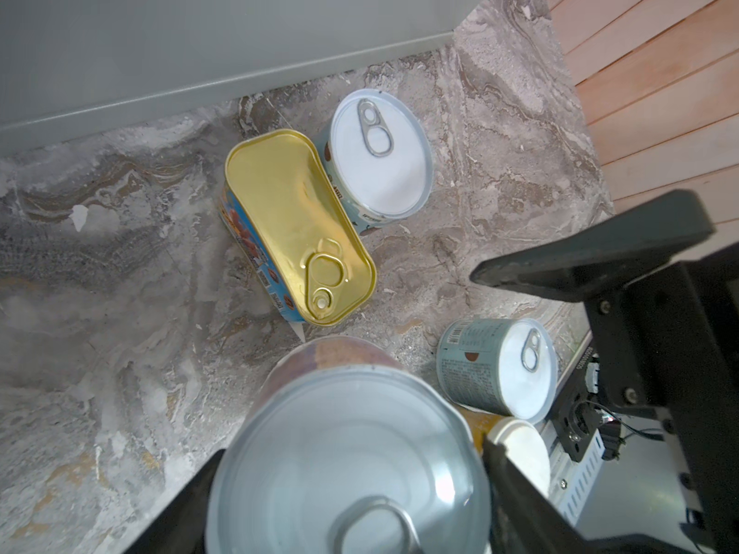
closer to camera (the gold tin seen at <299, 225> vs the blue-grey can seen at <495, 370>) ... the gold tin
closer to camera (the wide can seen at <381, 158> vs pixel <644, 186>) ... the wide can seen at <381, 158>
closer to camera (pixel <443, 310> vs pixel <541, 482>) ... pixel <541, 482>
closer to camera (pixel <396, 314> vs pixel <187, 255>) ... pixel <187, 255>
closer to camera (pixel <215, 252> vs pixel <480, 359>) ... pixel <215, 252>
